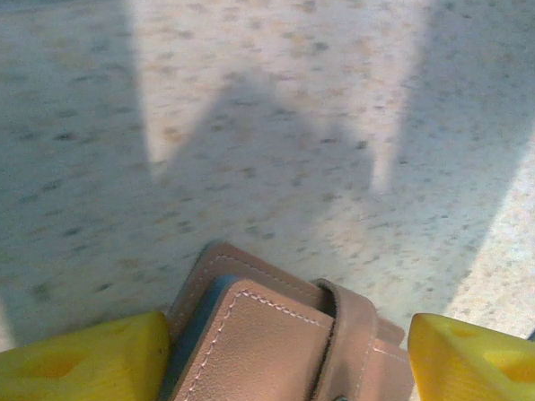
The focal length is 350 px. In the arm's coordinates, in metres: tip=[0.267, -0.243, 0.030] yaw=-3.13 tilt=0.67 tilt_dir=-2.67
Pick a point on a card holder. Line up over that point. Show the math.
Card holder: at (264, 347)
Spot straight below the gripper: (283, 329)
Error right in the image ≈ -0.006 m
Error up in the image ≈ -0.004 m
Image right, in the arm's axes = (cos(yaw), sin(yaw)) = (cos(-3.13), sin(-3.13)) = (-1.000, -0.012)
Image up, in the arm's axes = (-sin(yaw), cos(yaw)) = (0.012, -1.000)
Move = error right · image right + error up · image up = -0.006 · (-1.000, -0.012) + (-0.004) · (0.012, -1.000) = (0.006, 0.004) m
Goal = tip + move = (0.267, -0.243) + (0.006, 0.004) = (0.273, -0.239) m
Length of the move = √(0.006² + 0.004²) = 0.007 m
Lined up before moving (within 0.02 m)? 0.007 < 0.02, so yes
